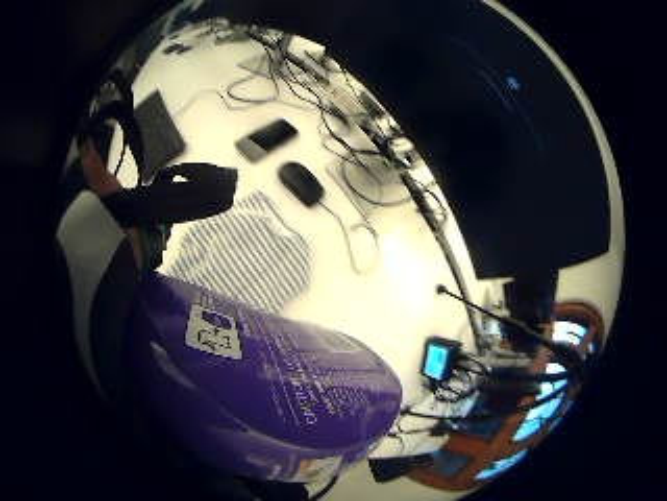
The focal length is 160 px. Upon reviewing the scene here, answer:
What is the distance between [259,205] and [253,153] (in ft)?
0.412

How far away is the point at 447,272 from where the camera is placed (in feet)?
1.619

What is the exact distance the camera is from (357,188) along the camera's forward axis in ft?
1.249

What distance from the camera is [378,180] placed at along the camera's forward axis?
414 mm

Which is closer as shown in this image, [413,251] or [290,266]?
[290,266]

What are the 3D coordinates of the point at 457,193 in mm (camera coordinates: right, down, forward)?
(231, -94, 251)

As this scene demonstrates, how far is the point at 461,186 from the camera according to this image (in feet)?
0.791

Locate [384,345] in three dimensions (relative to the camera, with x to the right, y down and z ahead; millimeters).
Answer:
(115, 260, 338)

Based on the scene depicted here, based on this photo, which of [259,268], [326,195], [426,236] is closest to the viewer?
[259,268]

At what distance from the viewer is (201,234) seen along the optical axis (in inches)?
8.18

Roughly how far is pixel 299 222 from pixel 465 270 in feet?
2.222

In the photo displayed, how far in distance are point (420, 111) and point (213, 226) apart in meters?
0.438

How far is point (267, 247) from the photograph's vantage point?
25.7 cm

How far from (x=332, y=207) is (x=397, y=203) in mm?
203

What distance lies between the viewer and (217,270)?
8.51 inches

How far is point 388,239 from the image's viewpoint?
404 mm

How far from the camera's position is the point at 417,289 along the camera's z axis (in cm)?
41.9

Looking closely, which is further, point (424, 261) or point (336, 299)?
point (424, 261)

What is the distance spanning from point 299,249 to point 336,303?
0.138 meters

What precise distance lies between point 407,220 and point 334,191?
0.240 metres

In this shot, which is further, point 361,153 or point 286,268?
point 361,153

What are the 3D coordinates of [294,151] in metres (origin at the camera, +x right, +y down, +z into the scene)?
(-0.103, -0.214, 0.334)

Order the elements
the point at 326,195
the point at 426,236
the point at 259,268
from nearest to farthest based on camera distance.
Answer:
the point at 259,268
the point at 326,195
the point at 426,236
